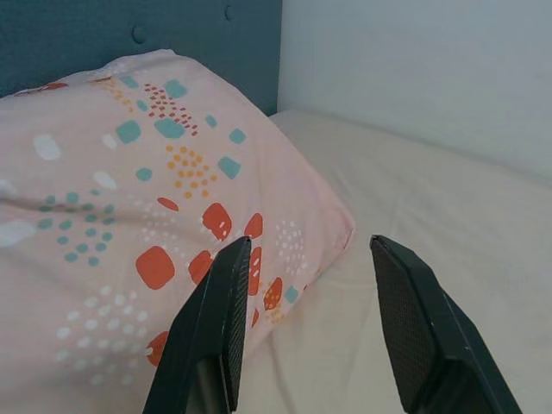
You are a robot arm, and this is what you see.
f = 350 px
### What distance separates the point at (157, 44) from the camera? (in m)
0.51 meters

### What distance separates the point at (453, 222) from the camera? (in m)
0.62 meters

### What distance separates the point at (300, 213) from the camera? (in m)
0.41 meters

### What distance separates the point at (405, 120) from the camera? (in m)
0.83 meters

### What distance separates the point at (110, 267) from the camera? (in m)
0.26 meters

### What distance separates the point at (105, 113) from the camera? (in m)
0.31 meters

